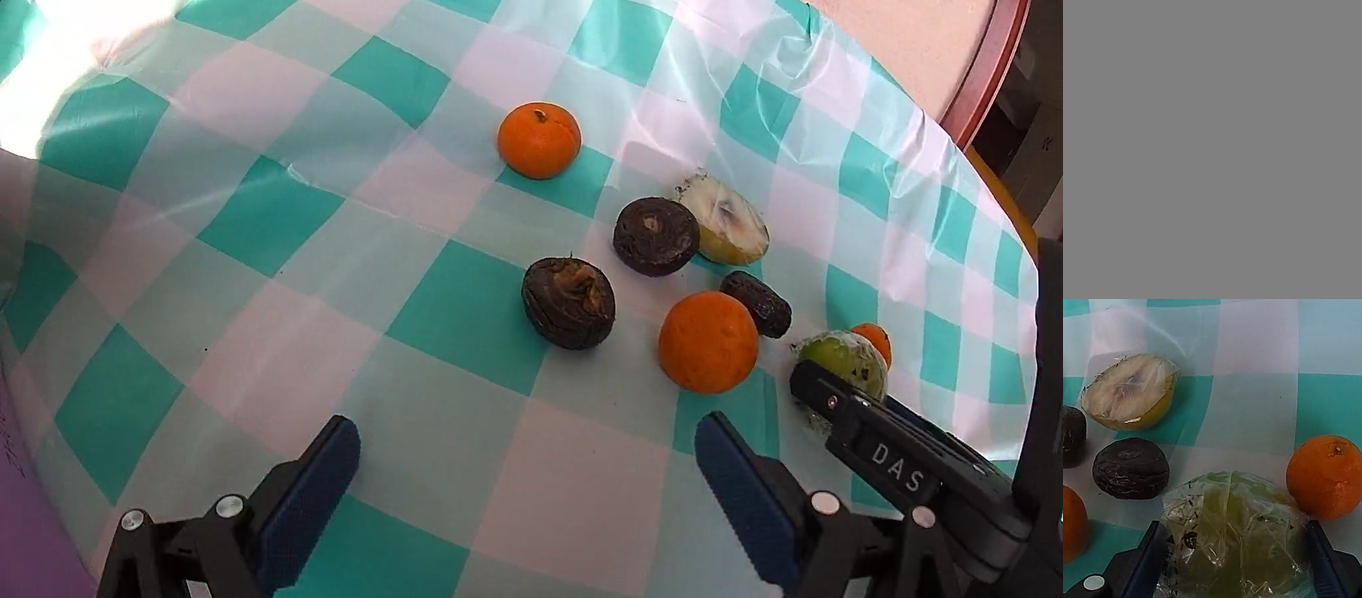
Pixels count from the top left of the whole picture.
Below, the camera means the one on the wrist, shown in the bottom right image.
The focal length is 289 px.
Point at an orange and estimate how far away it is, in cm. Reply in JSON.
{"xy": [1327, 476], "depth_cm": 11.3}
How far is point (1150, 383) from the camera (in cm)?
16.5
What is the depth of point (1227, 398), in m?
0.18
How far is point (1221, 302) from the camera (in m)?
0.19
